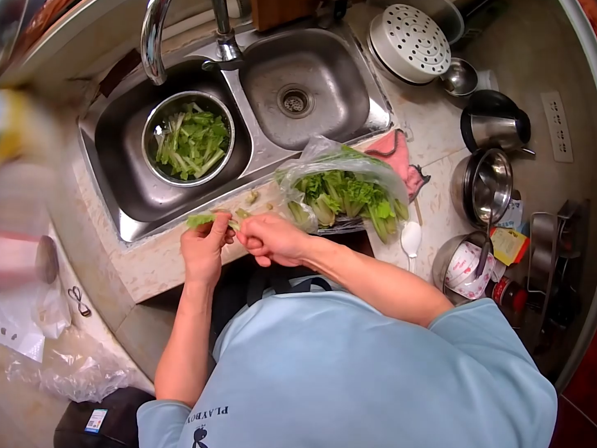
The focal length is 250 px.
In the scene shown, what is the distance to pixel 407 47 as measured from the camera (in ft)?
1.30

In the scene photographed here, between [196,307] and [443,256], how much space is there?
1.958 feet

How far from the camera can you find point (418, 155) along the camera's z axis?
582 mm

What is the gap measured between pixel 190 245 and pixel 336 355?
10.22 inches

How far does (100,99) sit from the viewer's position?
1.436 ft

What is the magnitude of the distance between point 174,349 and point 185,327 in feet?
0.14

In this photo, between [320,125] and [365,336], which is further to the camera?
[320,125]

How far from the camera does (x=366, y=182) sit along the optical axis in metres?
0.47

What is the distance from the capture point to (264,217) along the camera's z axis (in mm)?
388

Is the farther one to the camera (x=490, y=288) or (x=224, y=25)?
(x=490, y=288)

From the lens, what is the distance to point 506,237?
56.0 cm

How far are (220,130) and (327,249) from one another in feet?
1.44

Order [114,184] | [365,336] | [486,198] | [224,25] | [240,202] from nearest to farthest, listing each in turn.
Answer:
[365,336], [224,25], [240,202], [486,198], [114,184]

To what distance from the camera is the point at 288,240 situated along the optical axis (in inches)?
14.35

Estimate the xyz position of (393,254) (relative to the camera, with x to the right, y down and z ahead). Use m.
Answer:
(0.245, 0.079, 0.613)

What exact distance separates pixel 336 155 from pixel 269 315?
1.010 ft

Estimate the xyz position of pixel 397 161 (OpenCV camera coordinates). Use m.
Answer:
(0.231, -0.146, 0.543)

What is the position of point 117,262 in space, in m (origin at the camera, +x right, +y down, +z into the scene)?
(-0.450, 0.096, 0.506)

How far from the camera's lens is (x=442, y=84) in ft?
1.71

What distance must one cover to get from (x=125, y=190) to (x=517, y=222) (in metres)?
1.19

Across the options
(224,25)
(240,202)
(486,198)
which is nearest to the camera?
(224,25)

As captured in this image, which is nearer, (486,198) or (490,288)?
(486,198)

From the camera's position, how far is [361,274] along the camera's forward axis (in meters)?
0.37
